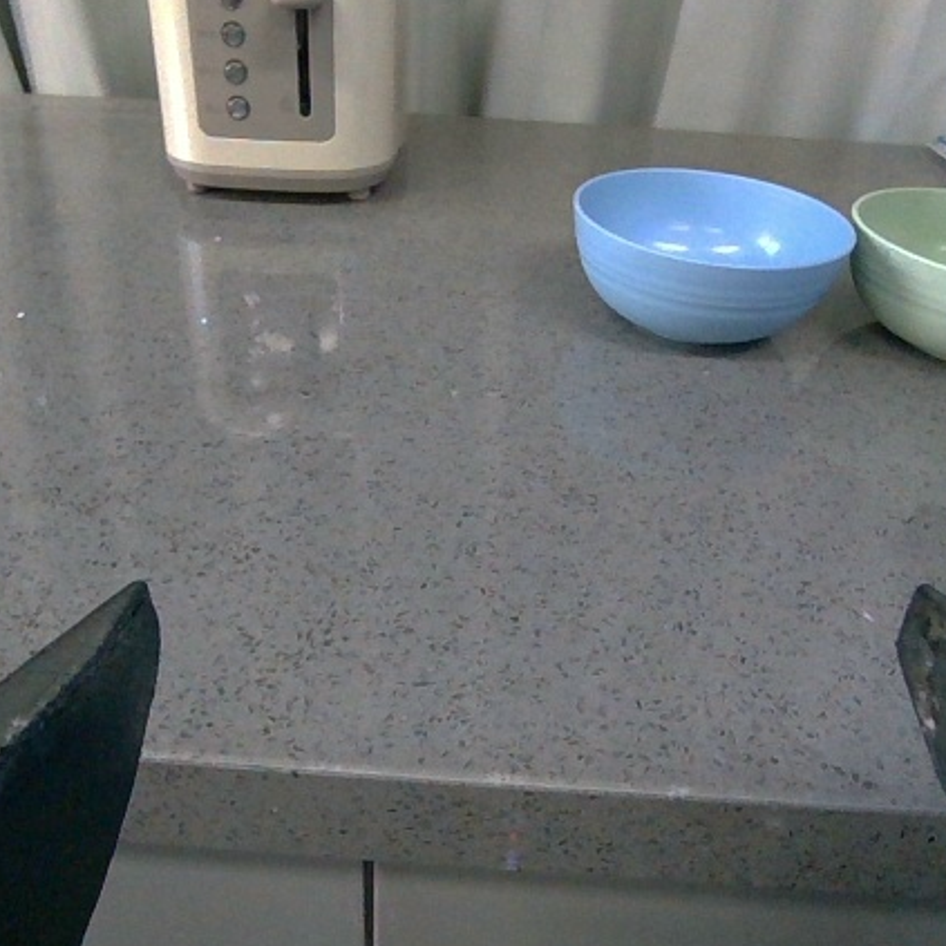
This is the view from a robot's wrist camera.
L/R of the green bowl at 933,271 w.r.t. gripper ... Right
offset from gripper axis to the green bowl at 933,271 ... Right: 0.206 metres, down: 0.063 metres
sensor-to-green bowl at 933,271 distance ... 0.383 metres
